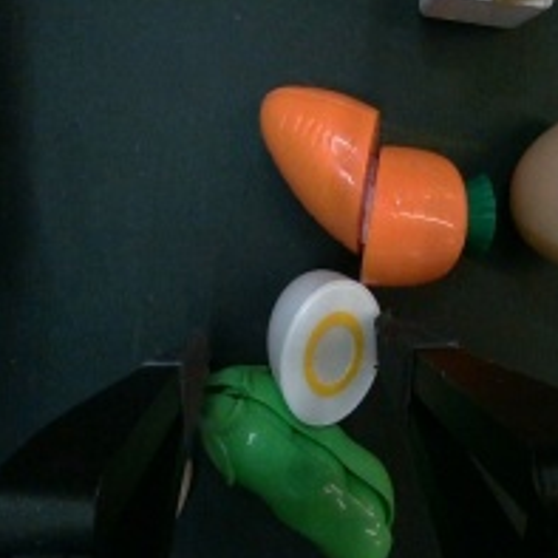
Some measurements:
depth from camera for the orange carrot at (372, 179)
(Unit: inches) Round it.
5
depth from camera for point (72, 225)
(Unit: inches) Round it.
6
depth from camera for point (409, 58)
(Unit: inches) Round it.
6
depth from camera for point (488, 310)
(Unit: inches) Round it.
7
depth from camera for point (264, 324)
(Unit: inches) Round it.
7
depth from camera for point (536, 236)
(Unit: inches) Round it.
6
